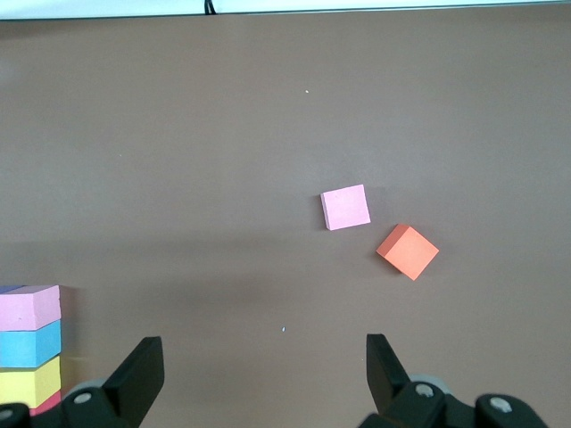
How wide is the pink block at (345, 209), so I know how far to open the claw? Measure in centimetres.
6.6 cm
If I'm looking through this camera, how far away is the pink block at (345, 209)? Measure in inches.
20.9 in
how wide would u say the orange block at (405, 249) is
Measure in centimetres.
7.3 cm
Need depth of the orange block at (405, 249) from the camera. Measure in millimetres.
529 mm
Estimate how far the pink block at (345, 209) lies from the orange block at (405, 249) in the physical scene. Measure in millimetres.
110 mm
